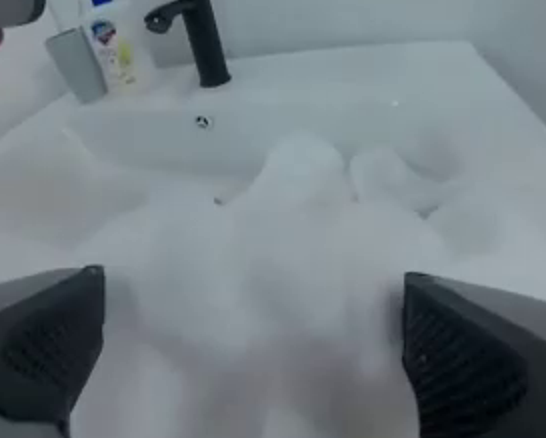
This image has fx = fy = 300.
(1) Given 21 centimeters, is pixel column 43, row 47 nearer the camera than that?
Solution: no
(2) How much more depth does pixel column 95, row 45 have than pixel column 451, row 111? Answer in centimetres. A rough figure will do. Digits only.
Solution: 10
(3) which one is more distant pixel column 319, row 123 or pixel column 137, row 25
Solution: pixel column 137, row 25
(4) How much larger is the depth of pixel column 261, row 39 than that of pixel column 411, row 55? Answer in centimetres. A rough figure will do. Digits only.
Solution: 7
